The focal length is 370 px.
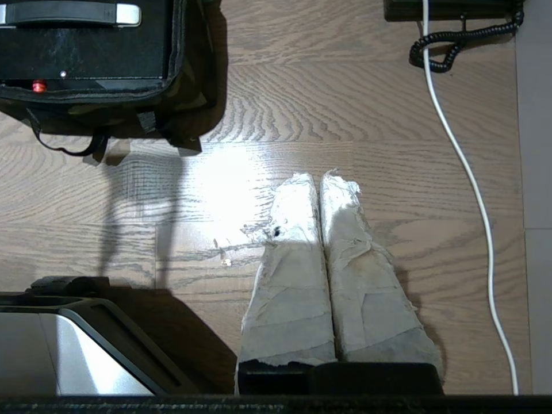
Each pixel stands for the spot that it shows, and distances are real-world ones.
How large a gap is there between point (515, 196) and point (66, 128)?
0.731 meters

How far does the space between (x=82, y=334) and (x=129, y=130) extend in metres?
0.368

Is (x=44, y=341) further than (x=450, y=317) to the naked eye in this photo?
No

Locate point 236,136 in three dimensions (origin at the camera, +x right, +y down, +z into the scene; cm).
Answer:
(-6.5, -11.7, 62.1)

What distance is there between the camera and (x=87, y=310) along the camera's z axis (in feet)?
1.262

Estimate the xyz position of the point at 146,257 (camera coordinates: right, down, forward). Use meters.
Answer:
(-0.212, 0.083, 0.613)

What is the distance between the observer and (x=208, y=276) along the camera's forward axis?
60.8cm

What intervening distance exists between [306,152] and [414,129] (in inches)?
7.16

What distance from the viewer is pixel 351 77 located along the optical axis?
0.619 m

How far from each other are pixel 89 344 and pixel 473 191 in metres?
0.577

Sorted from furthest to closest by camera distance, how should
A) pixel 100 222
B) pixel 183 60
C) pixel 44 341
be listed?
pixel 100 222
pixel 183 60
pixel 44 341

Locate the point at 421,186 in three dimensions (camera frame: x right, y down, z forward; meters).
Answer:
(0.238, -0.034, 0.601)

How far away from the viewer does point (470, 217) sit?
59.5 centimetres

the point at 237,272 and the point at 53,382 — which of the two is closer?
the point at 53,382

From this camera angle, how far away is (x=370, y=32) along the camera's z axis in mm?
622

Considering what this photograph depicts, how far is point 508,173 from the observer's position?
1.955 feet

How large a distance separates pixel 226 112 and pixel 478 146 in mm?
421

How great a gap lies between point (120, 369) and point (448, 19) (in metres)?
0.687

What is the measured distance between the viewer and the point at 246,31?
24.89 inches

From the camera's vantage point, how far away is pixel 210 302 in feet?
1.986

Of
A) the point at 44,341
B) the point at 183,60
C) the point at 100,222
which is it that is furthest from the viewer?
the point at 100,222

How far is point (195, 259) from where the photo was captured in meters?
0.610

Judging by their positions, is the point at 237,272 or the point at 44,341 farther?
the point at 237,272
